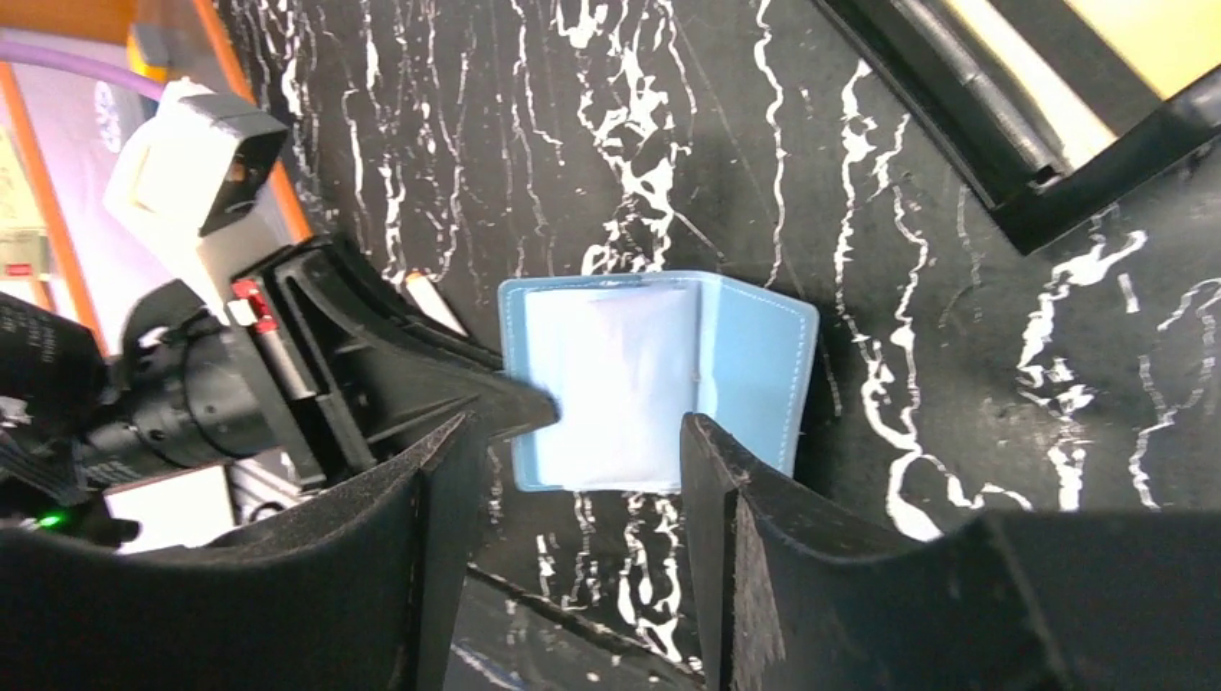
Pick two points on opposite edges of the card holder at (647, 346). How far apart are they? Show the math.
Physical size ≈ 11.1 cm
Edges: (540, 388), (809, 374)
Size in pixels = √((809 − 540)² + (388 − 374)²) = 269 px
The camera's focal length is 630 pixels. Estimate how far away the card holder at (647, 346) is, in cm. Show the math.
Distance = focal length × physical size / size in pixels = 630 × 11.1 / 269 = 26.0 cm
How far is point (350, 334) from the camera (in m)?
0.24
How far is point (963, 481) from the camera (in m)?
0.22
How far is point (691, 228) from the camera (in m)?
0.27
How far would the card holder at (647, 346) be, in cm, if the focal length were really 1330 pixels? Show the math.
Distance = focal length × physical size / size in pixels = 1330 × 11.1 / 269 = 54.9 cm
